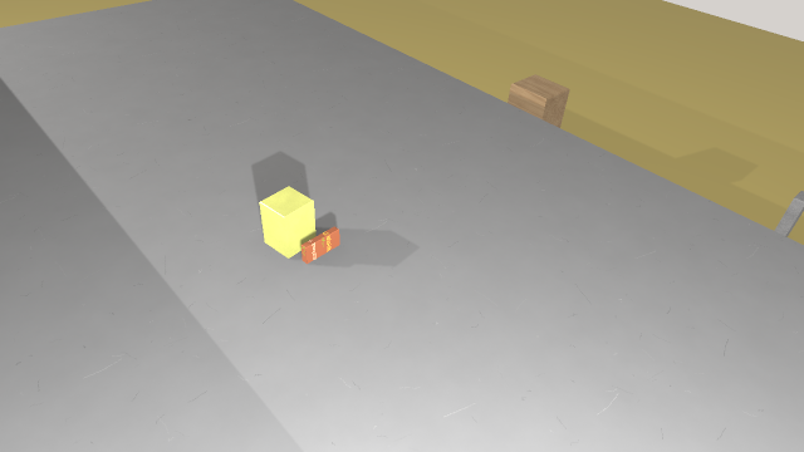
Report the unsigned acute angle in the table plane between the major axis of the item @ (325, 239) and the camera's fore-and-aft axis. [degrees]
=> Approximately 42 deg.
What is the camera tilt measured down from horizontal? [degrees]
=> Approximately 39 deg.
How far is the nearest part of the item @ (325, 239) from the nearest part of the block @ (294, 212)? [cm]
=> Approximately 1.6 cm.
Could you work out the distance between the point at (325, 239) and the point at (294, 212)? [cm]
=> Approximately 5.9 cm.
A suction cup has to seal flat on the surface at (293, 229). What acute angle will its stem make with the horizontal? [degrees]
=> Approximately 0 deg.
